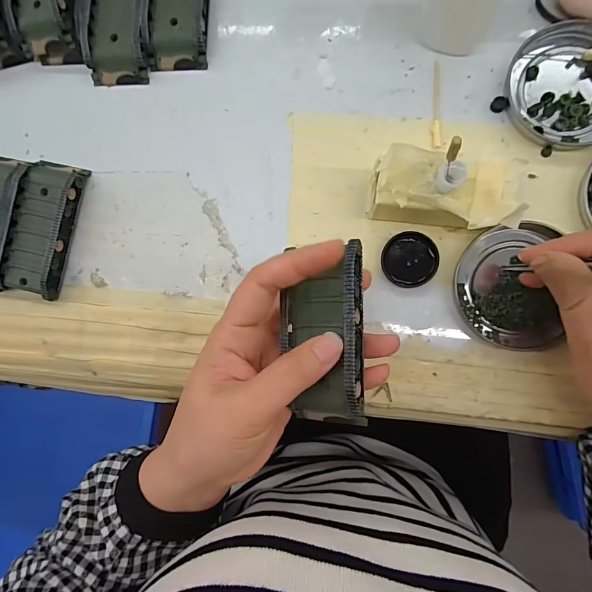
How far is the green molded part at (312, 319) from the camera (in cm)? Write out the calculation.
Edge pixels: (350, 239), (354, 425)
Actual size ≈ 10.1 cm
Size in pixels = √((354 - 350)² + (425 - 239)²) = 186 px
Focal length ≈ 380 px
Distance from the camera = focal length × actual size / size in pixels = 380 × 10.1 / 186 = 20.6 cm
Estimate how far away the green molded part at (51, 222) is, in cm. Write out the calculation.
Edge pixels: (59, 165), (27, 291)
Actual size ≈ 9.4 cm
Size in pixels = √((59 - 27)² + (291 - 165)²) = 130 px
Distance from the camera = focal length × actual size / size in pixels = 380 × 9.4 / 130 = 27.5 cm
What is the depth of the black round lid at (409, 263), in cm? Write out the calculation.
Edge pixels: (380, 259), (439, 259)
Actual size ≈ 3.9 cm
Size in pixels = 439 - 380 = 59 px
Distance from the camera = focal length × actual size / size in pixels = 380 × 3.9 / 59 = 25.1 cm
